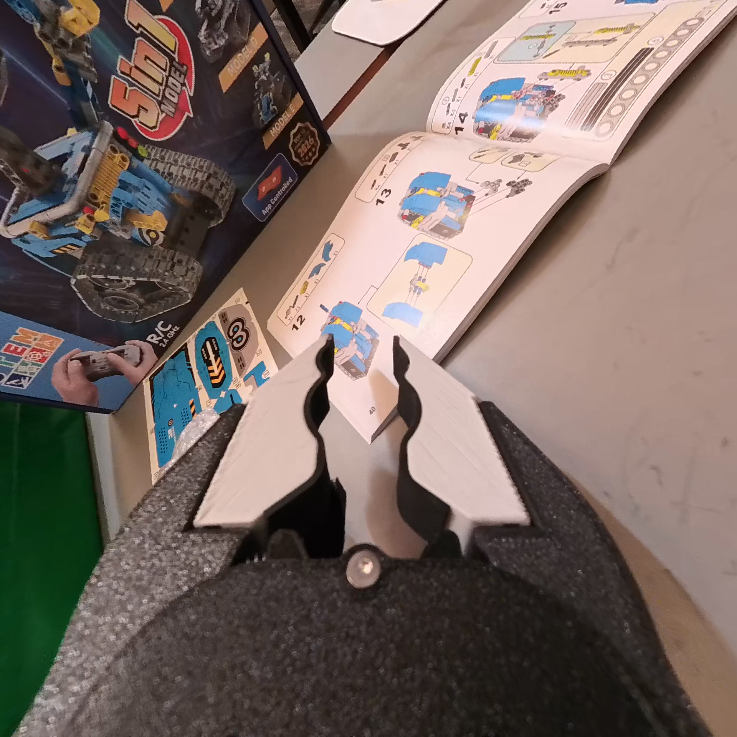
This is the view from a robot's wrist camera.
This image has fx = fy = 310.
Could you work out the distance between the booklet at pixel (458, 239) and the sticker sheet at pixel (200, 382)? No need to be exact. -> The Euclidean distance from the booklet at pixel (458, 239) to the sticker sheet at pixel (200, 382) measures 8 inches.
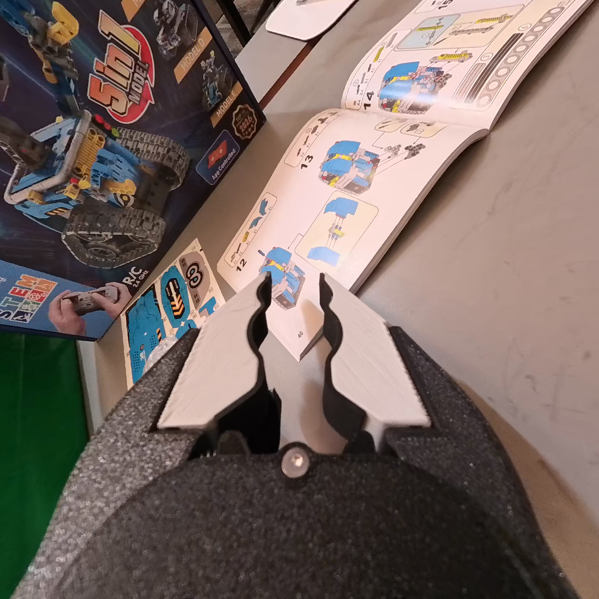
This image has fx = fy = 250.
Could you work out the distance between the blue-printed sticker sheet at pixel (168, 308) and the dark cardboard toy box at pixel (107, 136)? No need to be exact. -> The Euclidean distance from the blue-printed sticker sheet at pixel (168, 308) to the dark cardboard toy box at pixel (107, 136) measures 6 inches.
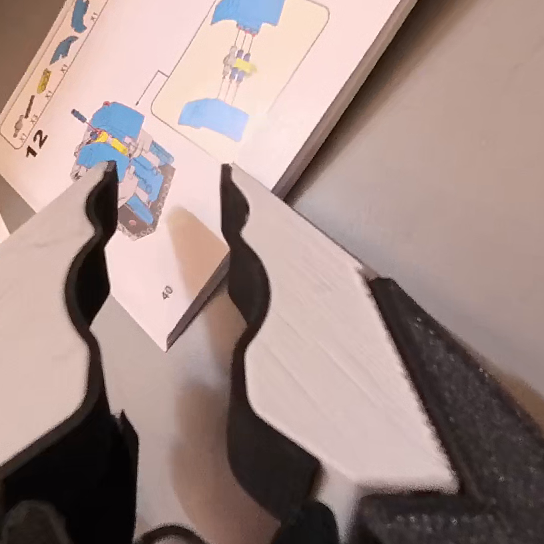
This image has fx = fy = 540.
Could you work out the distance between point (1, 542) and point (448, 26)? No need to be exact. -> The Euclidean distance from point (1, 542) to point (448, 26) measures 6 inches.
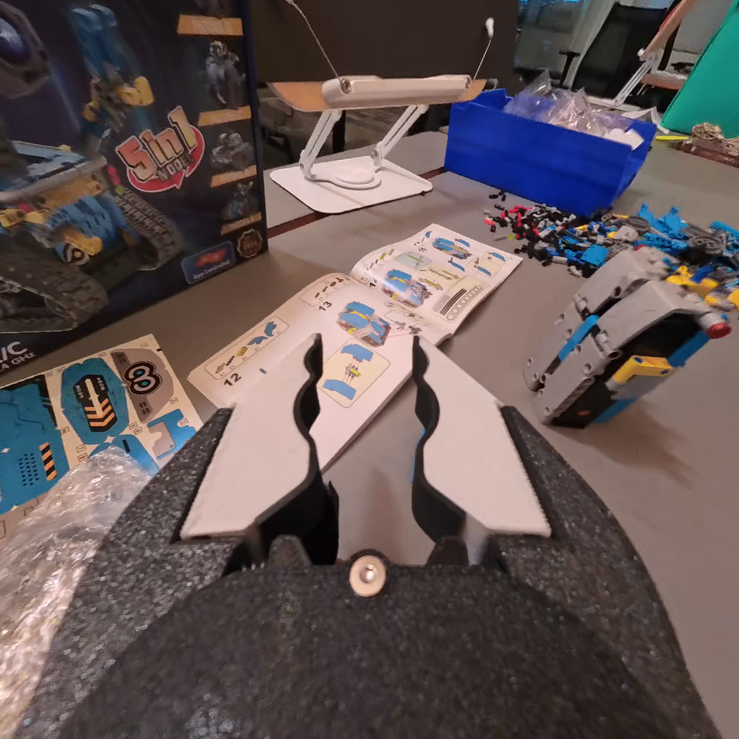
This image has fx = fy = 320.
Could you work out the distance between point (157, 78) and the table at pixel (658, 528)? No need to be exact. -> The Euclidean distance from point (157, 78) to the table at pixel (658, 528) measures 16 inches.
